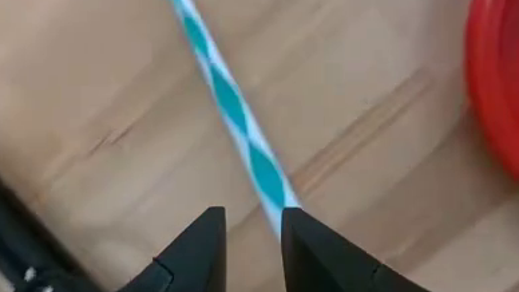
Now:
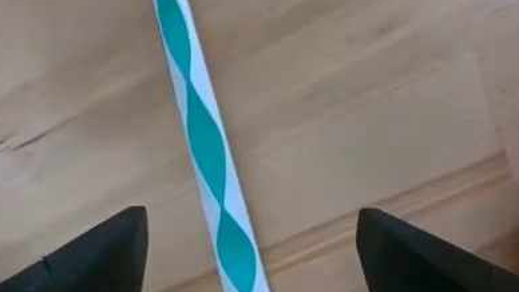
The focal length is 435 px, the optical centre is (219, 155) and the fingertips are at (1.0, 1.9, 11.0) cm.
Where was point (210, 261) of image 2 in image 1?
[254, 195]
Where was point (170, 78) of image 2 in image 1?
[199, 69]
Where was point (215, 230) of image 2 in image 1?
[250, 164]
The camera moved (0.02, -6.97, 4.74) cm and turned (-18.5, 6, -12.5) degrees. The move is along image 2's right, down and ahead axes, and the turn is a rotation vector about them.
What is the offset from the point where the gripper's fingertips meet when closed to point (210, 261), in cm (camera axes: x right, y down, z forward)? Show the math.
Same point in image 1: (254, 195)
Lens distortion: small
With the camera's turn undone = (254, 195) rotated by (18.5, -6, 12.5) degrees = (215, 55)
Shift in y = 55 - 261 = -206 px
Pixels from centre = 55 - 155 = -100 px
Depth = (focal length * move down - pixels from centre * move ahead) / shift = (435 * (-6.97) - (-100) * 4.74) / (-206) = (-3031.95 - (-474)) / (-206) = -2557.95 / (-206) = 12.4 cm
Right of the camera = (x - centre x) * depth / focal length = (210 - 219) * 12.4 / 435 = -0.3 cm
Down from the camera = (y - centre y) * depth / focal length = (261 - 155) * 12.4 / 435 = 3.0 cm
Offset = (right, down, depth) - fingertips = (-0.3, 3.0, 12.4) - (1.0, 1.9, 11.0) = (-1.3, 1.1, 1.4) cm
Is that point where the fingertips would close? maybe
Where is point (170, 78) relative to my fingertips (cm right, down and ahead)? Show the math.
Same point in image 1: (199, 69)
Lens distortion: small
With the camera's turn undone = (199, 69) rotated by (18.5, -6, 12.5) degrees = (186, -102)
Shift in y = -102 - 78 = -180 px
Pixels from centre = -102 - 155 = -257 px
Depth = (focal length * move down - pixels from centre * move ahead) / shift = (435 * (-6.97) - (-257) * 4.74) / (-180) = (-3031.95 - (-1218.18)) / (-180) = -1813.77 / (-180) = 10.1 cm
Right of the camera = (x - centre x) * depth / focal length = (170 - 219) * 10.1 / 435 = -1.1 cm
Down from the camera = (y - centre y) * depth / focal length = (78 - 155) * 10.1 / 435 = -1.8 cm
Offset = (right, down, depth) - fingertips = (-1.1, -1.8, 10.1) - (1.0, 1.9, 11.0) = (-2.1, -3.7, -0.9) cm
Is that point where the fingertips would close? no
